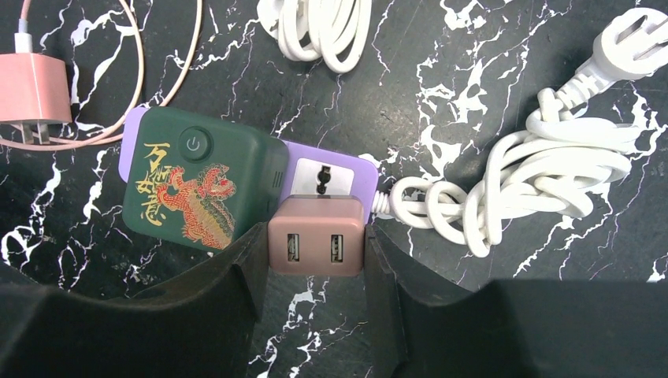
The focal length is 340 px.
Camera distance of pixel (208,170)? 0.142 m
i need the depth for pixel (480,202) 0.187 m
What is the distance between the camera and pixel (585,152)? 0.175 m
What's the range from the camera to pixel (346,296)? 0.236 m
